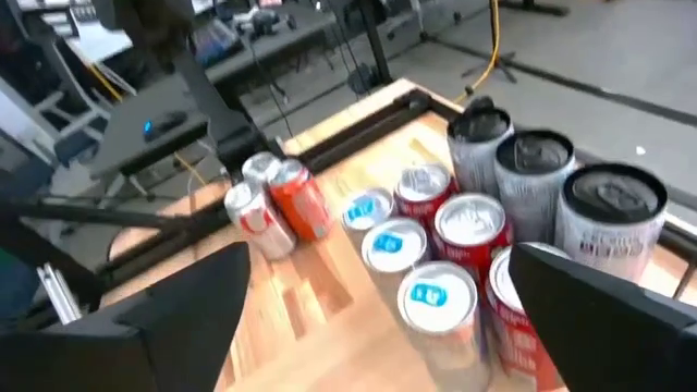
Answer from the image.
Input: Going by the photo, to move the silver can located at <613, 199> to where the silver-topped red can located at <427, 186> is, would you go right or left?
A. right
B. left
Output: B
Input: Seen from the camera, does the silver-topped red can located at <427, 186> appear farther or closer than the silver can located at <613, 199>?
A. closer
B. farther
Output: B
